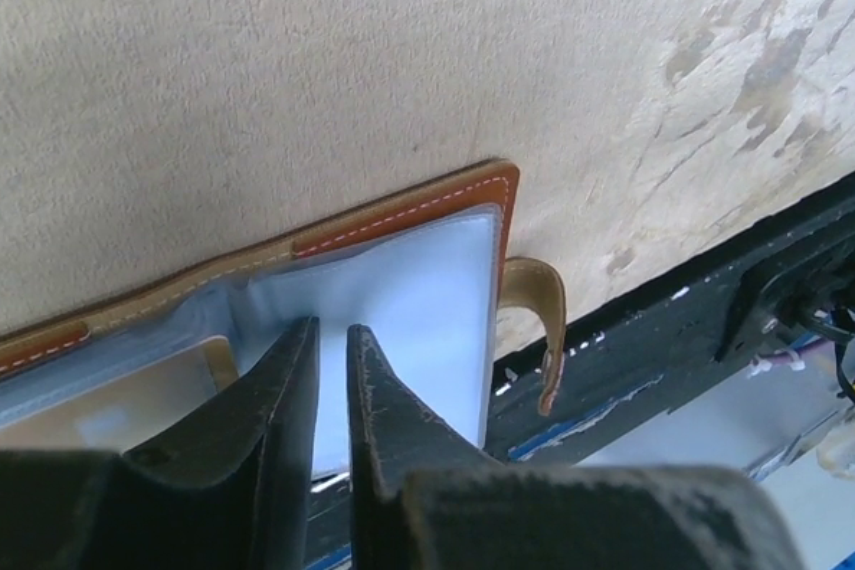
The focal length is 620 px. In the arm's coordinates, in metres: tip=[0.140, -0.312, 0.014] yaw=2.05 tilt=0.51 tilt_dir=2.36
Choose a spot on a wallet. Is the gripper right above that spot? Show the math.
Wallet: at (89, 379)
Where the gripper would land: (320, 315)
Gap right in the image ≈ -0.053 m
Gap up in the image ≈ 0.013 m, after correcting for the viewing angle (in raw pixels, the point is below the landing spot)
Image right, in the arm's axes = (cos(yaw), sin(yaw)) = (cos(2.05), sin(2.05)) = (-0.461, 0.887)
Image up, in the arm's axes = (-sin(yaw), cos(yaw)) = (-0.887, -0.461)
Move = gap right × image right + gap up × image up = -0.053 × (-0.461, 0.887) + 0.013 × (-0.887, -0.461) = (0.013, -0.053) m
New position = tip + move = (0.140, -0.312) + (0.013, -0.053) = (0.153, -0.365) m
Length of the move = √(0.013² + (-0.053)²) = 0.055 m
Lined up (within 0.02 m)? 0.055 ≥ 0.02, so no
